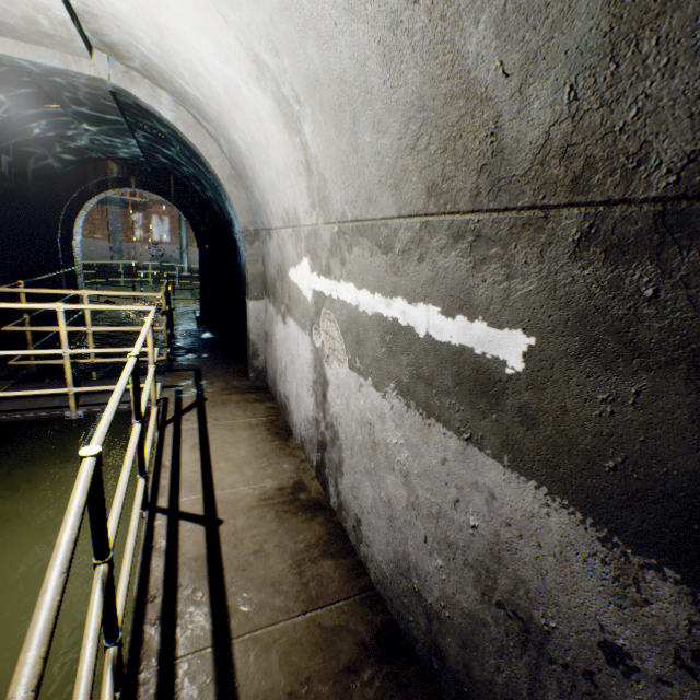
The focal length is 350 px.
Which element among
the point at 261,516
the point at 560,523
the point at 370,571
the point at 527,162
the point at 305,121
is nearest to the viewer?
the point at 527,162

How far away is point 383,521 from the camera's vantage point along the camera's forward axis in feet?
7.02

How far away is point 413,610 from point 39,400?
481 centimetres

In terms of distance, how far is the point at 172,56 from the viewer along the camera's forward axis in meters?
3.07

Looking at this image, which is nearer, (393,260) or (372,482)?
(393,260)

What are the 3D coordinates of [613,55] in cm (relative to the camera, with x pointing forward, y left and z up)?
(78, -59, 66)

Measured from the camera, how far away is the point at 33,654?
69cm

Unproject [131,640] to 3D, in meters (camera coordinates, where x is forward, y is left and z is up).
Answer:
(1.84, 1.15, -1.53)

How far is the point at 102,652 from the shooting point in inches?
104

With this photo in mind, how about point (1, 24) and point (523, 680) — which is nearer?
point (523, 680)

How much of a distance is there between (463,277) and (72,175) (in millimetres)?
11727

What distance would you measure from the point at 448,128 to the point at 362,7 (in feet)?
1.84

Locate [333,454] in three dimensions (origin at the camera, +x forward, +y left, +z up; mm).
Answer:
(2877, 139, -859)

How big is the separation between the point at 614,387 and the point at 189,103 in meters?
4.74

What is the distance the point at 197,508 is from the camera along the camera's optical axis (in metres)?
2.79

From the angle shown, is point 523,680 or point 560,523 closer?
point 560,523

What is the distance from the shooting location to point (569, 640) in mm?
1151

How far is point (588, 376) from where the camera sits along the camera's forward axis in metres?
1.02

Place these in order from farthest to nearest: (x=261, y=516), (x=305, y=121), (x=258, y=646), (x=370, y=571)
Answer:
(x=261, y=516) → (x=370, y=571) → (x=305, y=121) → (x=258, y=646)

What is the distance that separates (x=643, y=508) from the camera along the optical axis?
93 cm

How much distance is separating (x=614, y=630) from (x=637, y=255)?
1072 mm

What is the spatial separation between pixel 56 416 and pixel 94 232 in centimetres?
2196

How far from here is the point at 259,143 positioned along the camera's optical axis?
10.2ft
